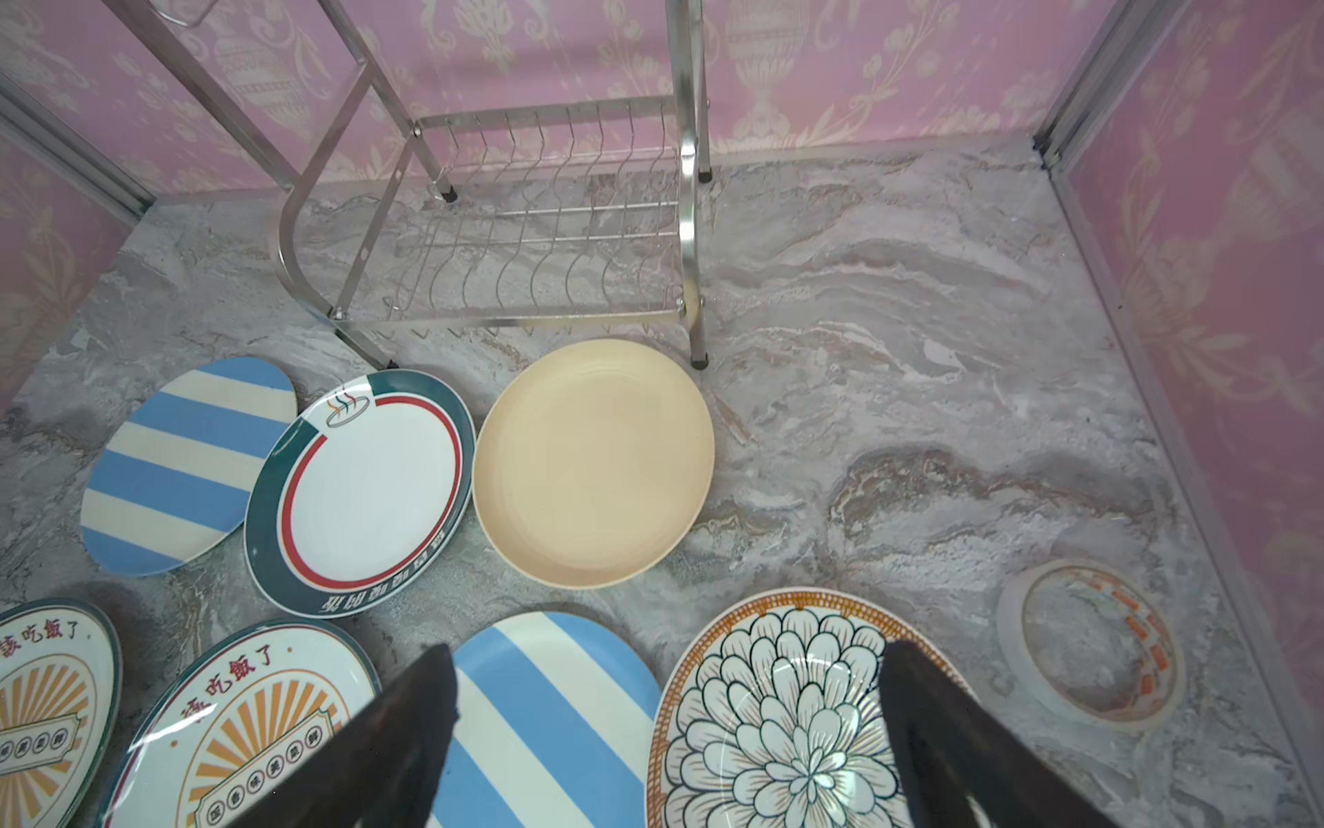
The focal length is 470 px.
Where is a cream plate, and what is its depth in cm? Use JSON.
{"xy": [595, 441], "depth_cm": 41.1}
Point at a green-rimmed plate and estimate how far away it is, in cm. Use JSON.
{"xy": [360, 493], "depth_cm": 41.7}
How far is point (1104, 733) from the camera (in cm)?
28.2
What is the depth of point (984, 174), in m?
0.48
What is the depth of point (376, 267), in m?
0.54
